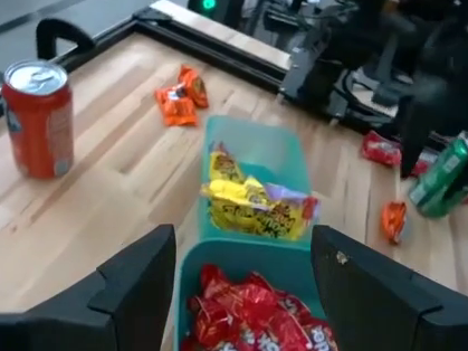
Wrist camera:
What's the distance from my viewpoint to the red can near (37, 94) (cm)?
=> 33.6 centimetres
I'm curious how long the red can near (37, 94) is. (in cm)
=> 12.7 centimetres
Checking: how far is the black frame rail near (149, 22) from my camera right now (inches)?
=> 27.8 inches
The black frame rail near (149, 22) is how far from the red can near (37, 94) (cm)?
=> 43.6 centimetres
